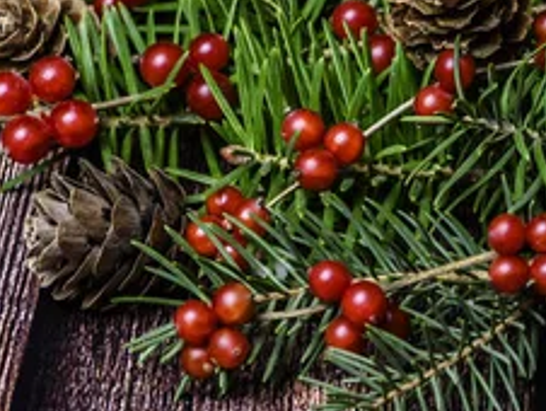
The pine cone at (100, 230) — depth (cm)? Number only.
70.6
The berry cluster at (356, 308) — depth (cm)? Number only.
67.0
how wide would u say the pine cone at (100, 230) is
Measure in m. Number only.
0.033
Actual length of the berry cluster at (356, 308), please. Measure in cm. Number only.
2.5
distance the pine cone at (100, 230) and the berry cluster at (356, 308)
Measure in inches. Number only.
2.9
